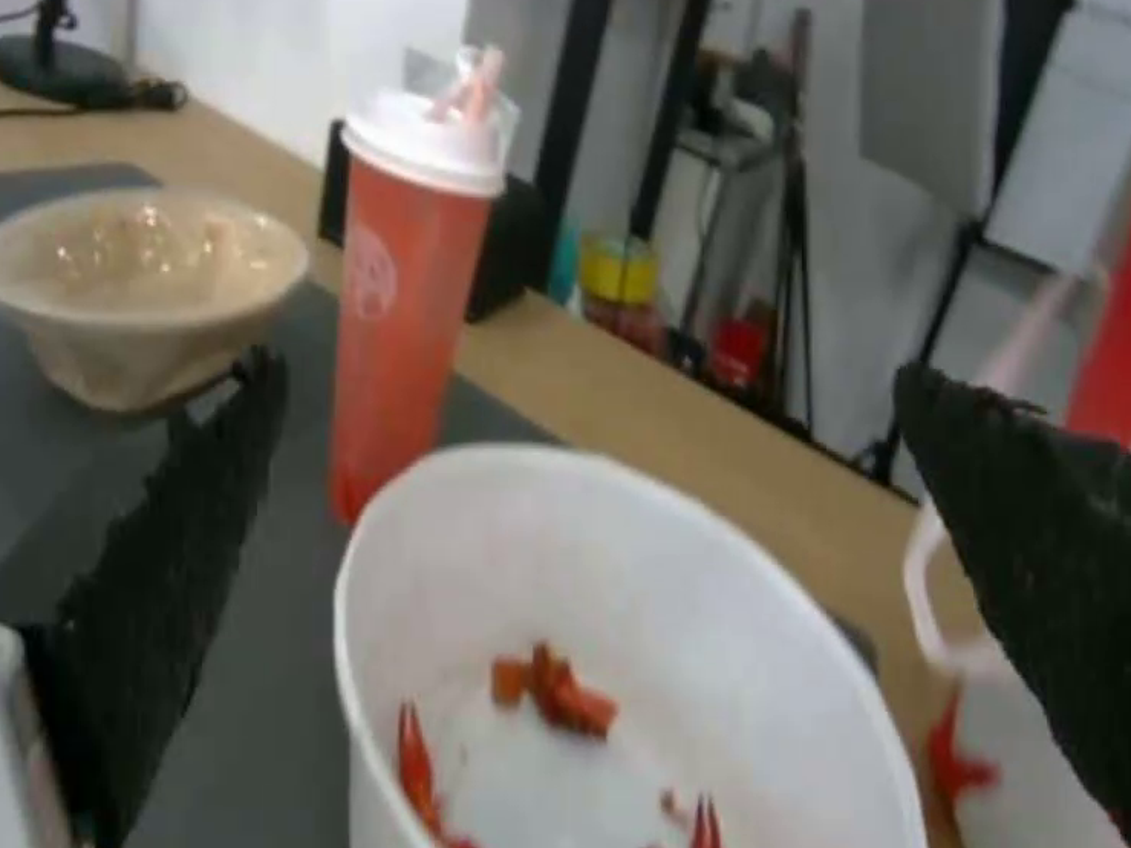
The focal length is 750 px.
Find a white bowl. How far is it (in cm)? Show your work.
Pixel: (136, 291)
Edge pixels: (40, 364), (216, 196)
Size in the image = √((216 - 40)² + (364 - 196)²) = 243 px
True size ≈ 16.6 cm
Depth = focal length · true size / size in the image = 750 · 16.6 / 243 = 51.2 cm
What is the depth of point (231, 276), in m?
0.555
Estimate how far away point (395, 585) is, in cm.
33.4
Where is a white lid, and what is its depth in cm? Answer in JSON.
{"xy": [453, 153], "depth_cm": 37.8}
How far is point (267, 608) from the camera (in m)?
0.385
